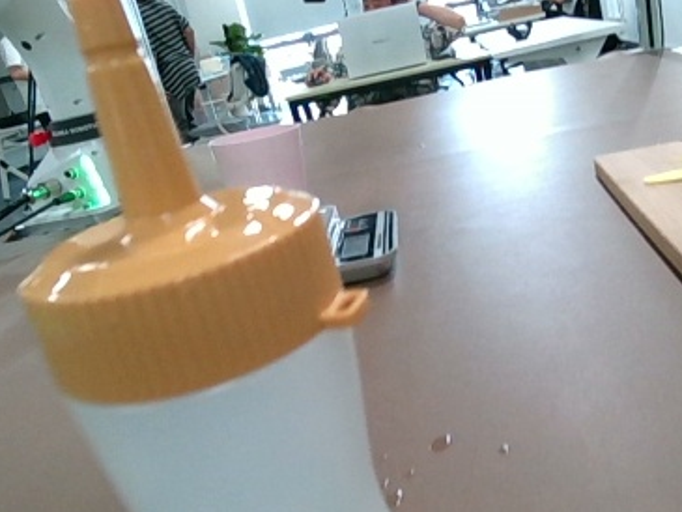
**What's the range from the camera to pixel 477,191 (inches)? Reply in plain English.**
The depth is 29.8 inches.

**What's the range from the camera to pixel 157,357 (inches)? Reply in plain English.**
The depth is 4.2 inches.

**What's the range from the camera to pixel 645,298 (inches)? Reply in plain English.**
The depth is 16.5 inches.

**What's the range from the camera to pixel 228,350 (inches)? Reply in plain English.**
The depth is 4.3 inches.

